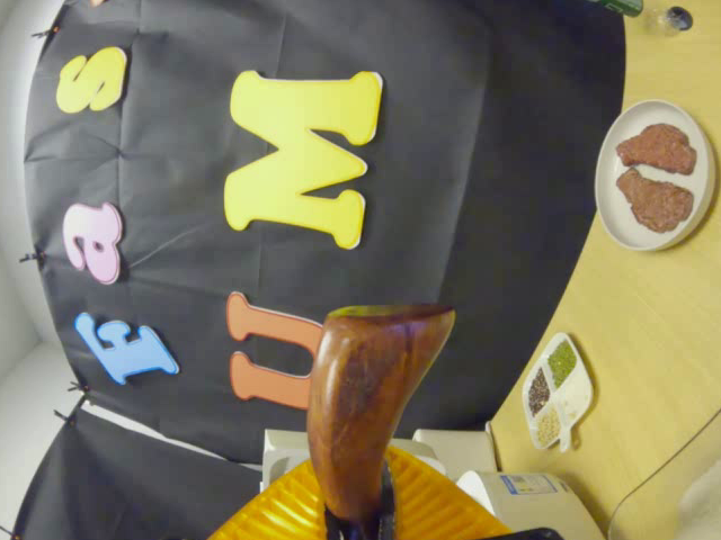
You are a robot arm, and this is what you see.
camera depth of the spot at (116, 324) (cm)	87.5
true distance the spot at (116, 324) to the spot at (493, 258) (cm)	100.5
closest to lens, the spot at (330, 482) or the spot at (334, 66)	spot at (330, 482)
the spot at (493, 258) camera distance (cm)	63.6
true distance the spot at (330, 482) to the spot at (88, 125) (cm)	107.5
